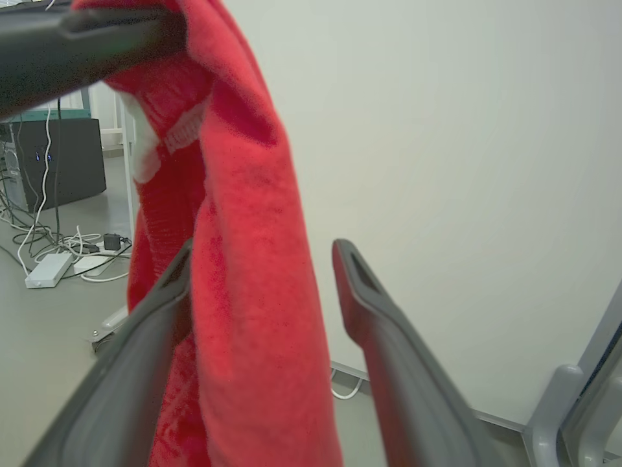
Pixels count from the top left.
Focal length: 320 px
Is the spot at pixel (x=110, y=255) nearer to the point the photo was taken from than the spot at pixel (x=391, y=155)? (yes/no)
No
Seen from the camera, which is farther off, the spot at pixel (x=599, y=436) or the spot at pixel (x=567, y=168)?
spot at pixel (x=599, y=436)
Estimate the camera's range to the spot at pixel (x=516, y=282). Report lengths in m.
0.569
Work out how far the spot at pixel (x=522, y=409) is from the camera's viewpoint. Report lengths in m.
0.639
